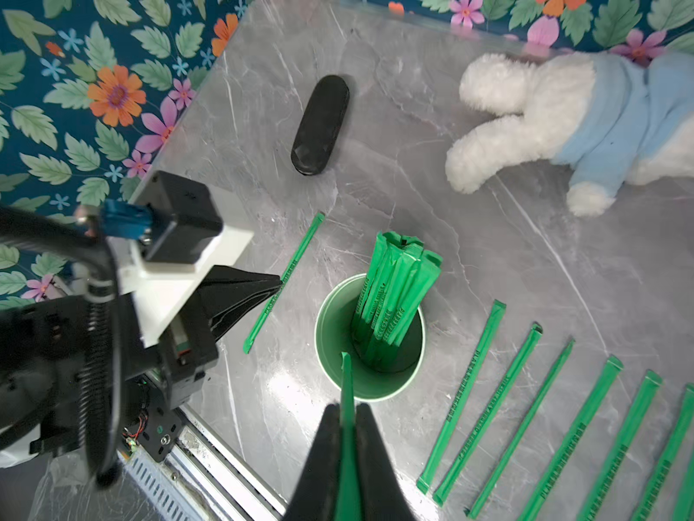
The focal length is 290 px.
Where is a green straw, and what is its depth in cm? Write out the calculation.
Position in the image: (319, 218)
Opposite edges: (244, 351), (322, 213)
Size in the image = √((322 − 244)² + (351 − 213)²) = 159 px
Physical size ≈ 23.8 cm
Distance = focal length × physical size ÷ size in the image = 290 × 23.8 ÷ 159 = 43.4 cm
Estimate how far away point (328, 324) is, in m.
0.298
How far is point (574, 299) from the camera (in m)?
0.361
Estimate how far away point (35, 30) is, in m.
0.431
